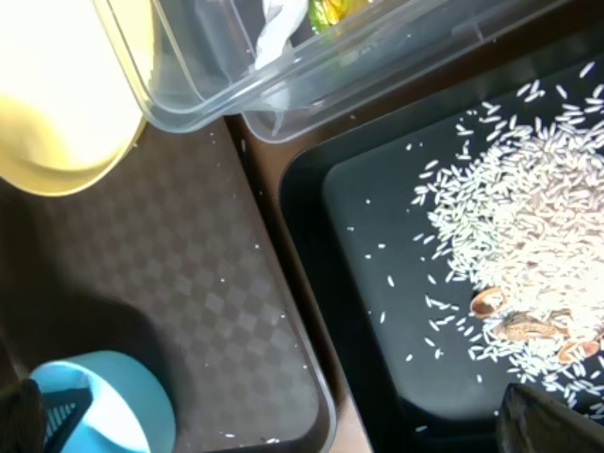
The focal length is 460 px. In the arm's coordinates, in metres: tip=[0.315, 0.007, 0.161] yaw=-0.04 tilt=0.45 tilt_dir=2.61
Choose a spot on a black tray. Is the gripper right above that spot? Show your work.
Black tray: pixel (349, 182)
Spot straight below the gripper: (390, 257)
Offset right in the image ≈ -0.024 m
Offset up in the image ≈ 0.039 m
Image right, in the arm's axes = (cos(yaw), sin(yaw)) = (cos(-0.04), sin(-0.04)) = (0.999, -0.040)
Image up, in the arm's axes = (-sin(yaw), cos(yaw)) = (0.040, 0.999)
Move = offset right · image right + offset up · image up = -0.024 · (0.999, -0.040) + 0.039 · (0.040, 0.999) = (-0.022, 0.040) m
Target = tip + move = (0.315, 0.007) + (-0.022, 0.040) = (0.293, 0.047) m
Length of the move = √((-0.022)² + 0.040²) = 0.046 m
Lined up (within 0.02 m)? 0.046 ≥ 0.02, so no
